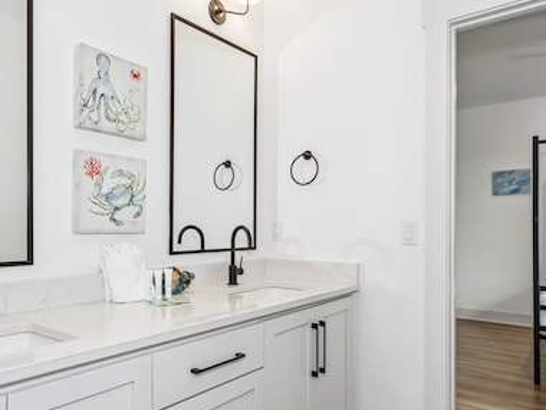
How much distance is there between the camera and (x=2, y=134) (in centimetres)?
142

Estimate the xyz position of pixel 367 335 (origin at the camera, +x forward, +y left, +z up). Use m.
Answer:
(2.21, -0.46, -0.65)

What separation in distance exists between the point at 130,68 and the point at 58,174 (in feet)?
1.79

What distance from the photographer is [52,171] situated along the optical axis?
1.56 m

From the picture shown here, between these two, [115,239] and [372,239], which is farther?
[372,239]

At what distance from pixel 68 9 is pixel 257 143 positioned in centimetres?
119

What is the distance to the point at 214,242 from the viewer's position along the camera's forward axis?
7.39ft

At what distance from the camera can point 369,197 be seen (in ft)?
7.36

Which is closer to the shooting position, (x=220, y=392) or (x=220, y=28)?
(x=220, y=392)

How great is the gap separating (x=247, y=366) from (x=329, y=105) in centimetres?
146

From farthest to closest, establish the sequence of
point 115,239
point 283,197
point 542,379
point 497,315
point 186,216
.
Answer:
point 497,315, point 542,379, point 283,197, point 186,216, point 115,239

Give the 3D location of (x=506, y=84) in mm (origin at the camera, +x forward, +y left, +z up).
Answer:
(4761, -2383, 1226)

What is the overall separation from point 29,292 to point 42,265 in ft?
0.36

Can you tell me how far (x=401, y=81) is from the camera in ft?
7.09

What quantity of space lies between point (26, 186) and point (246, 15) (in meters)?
1.61

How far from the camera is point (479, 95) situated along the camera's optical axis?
5.19 m

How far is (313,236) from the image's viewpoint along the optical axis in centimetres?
243

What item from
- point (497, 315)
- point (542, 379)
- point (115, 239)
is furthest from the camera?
point (497, 315)

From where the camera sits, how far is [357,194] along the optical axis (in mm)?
2283

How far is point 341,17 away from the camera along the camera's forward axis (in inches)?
93.8

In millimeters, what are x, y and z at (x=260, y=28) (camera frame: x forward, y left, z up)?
(2645, 76, 1020)

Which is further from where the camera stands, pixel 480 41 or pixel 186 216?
pixel 480 41

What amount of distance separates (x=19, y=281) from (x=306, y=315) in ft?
3.52
